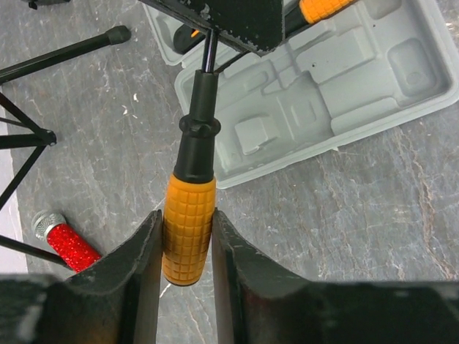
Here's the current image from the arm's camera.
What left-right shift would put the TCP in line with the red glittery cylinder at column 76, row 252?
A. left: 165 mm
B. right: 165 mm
A. left: 165 mm
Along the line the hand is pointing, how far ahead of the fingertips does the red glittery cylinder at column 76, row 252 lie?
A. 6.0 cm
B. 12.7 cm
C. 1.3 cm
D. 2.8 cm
B. 12.7 cm
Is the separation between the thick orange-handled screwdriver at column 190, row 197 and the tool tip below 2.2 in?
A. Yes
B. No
A. Yes
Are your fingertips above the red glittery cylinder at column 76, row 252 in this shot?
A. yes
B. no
A. yes
